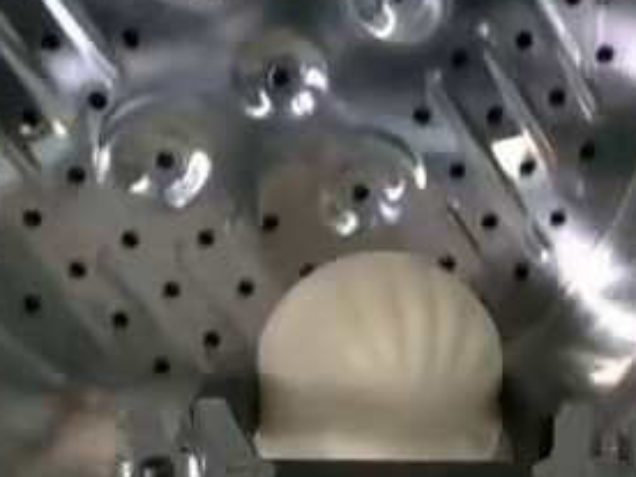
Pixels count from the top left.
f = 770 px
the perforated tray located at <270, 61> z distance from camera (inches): 11
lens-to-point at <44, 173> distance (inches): 11
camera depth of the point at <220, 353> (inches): 12
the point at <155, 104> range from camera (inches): 11
